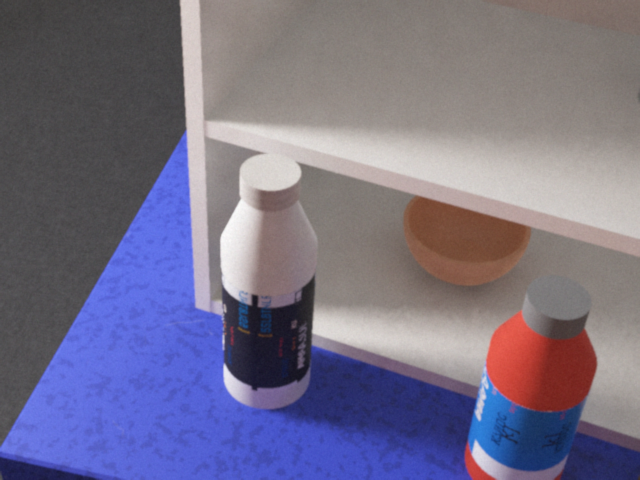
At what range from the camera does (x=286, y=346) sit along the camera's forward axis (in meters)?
0.54

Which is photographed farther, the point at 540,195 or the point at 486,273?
the point at 486,273

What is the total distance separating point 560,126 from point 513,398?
0.16 metres

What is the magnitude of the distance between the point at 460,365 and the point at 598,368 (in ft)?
0.27

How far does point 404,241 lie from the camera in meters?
0.67

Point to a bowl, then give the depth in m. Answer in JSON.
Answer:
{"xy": [462, 241], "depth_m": 0.667}

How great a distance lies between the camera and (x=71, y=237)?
1.83 m

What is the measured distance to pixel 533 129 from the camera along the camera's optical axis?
1.772 ft

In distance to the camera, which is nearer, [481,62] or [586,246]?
[481,62]

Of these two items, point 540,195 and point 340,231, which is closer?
point 540,195

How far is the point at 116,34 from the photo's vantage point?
2.39 m

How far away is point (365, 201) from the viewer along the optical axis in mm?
701

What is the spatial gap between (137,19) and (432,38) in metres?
1.96

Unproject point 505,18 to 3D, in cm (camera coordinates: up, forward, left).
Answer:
(14.1, 63.4, -11.8)

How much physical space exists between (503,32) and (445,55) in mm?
50

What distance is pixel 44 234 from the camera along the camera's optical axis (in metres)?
1.83

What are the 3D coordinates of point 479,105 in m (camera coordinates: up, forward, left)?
(0.075, 0.556, -0.089)

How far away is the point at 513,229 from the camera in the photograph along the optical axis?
2.132 feet
